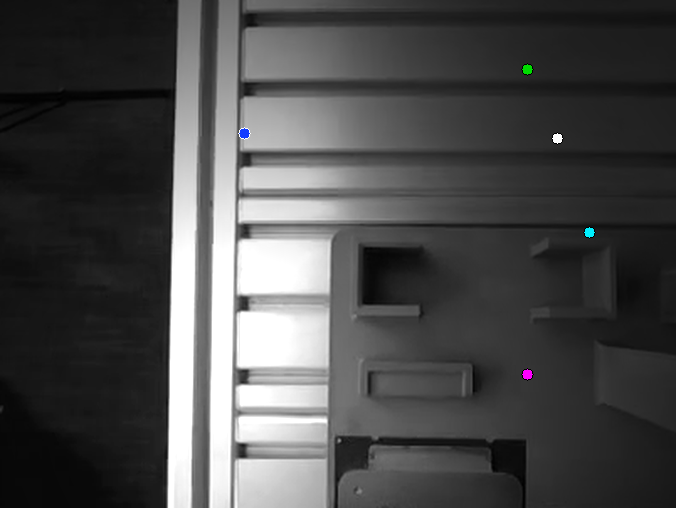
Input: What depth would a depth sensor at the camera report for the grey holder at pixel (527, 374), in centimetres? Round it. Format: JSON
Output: {"estimate_cm": 35}
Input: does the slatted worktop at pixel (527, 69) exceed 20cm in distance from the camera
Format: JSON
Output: {"estimate": true}
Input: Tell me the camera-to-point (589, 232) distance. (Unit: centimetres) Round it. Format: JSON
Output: {"estimate_cm": 35}
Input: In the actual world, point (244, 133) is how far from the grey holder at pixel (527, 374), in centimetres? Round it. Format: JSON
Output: {"estimate_cm": 20}
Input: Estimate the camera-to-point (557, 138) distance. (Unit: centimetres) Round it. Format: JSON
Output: {"estimate_cm": 36}
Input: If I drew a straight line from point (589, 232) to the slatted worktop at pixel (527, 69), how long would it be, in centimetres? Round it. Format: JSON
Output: {"estimate_cm": 10}
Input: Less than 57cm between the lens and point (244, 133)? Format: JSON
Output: {"estimate": true}
